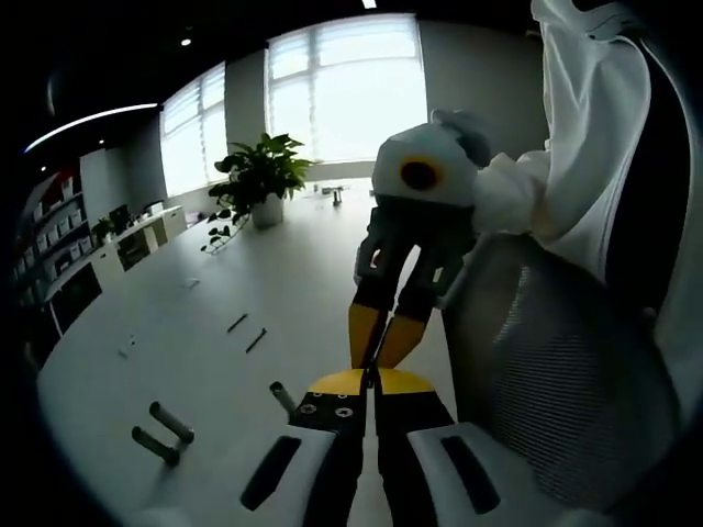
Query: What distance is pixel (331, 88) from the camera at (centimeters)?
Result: The depth is 191.4 centimeters.
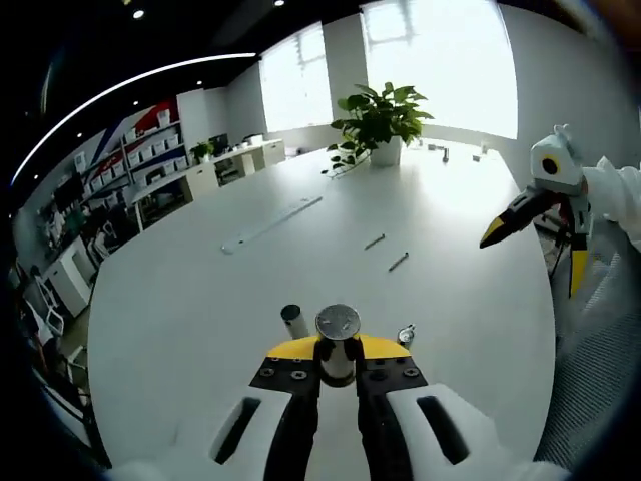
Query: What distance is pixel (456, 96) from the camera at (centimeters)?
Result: The depth is 158.5 centimeters.
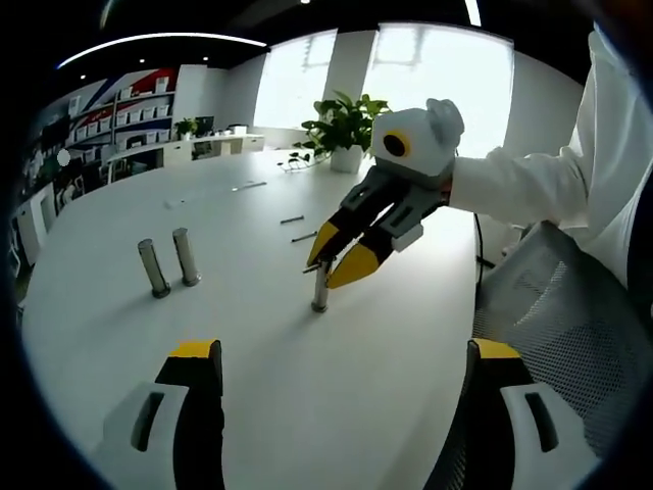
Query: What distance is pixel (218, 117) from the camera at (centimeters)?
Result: The depth is 409.9 centimeters.
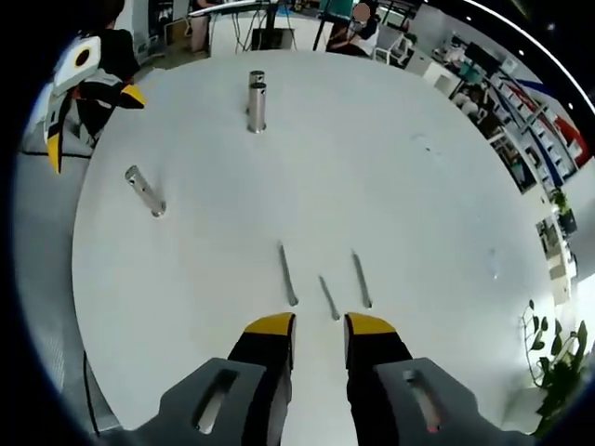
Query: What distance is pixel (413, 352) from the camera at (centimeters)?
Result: The depth is 14.9 centimeters.
